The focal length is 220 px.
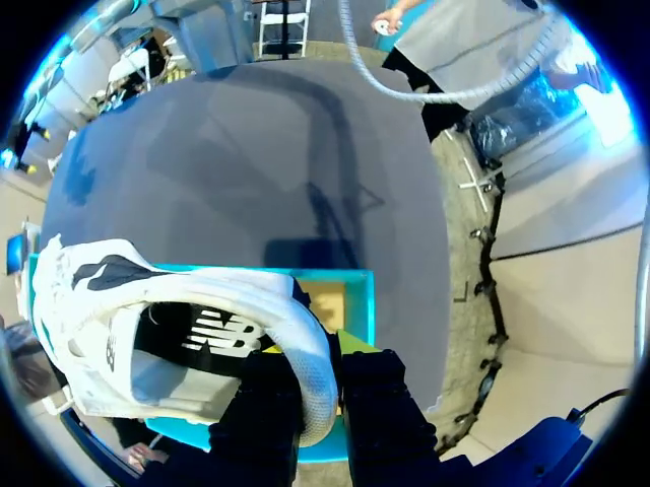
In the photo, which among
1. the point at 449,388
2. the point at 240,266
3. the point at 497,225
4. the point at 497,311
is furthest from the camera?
the point at 497,225

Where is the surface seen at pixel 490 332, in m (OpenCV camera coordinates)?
(1.292, 0.650, 1.198)

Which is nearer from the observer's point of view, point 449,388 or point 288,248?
point 288,248

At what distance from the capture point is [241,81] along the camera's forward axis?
0.45m

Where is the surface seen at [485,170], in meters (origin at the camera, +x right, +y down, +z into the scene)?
(1.449, -0.691, 1.417)

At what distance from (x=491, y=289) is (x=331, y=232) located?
1.42m

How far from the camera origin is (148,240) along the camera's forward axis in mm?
361

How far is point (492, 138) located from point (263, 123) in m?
1.89

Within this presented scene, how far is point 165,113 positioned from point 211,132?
24.1cm

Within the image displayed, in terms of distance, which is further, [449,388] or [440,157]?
[440,157]

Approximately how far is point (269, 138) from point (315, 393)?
0.47 meters

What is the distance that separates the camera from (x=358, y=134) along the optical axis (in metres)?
0.44

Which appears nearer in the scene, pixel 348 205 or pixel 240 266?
pixel 240 266

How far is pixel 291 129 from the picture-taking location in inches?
16.86

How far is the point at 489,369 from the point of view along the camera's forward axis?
1130 millimetres

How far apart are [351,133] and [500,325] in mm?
1718

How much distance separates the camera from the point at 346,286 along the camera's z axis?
0.37 meters

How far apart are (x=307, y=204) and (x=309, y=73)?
1.394 ft

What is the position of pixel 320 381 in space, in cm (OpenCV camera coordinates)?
(-0.1, 5.3, 7.3)

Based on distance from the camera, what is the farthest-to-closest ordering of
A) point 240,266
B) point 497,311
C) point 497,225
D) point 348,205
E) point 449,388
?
point 497,225 > point 497,311 > point 449,388 > point 348,205 > point 240,266

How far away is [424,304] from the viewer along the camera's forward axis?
1.294ft

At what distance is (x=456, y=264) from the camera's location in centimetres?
123.7

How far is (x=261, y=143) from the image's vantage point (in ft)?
1.37
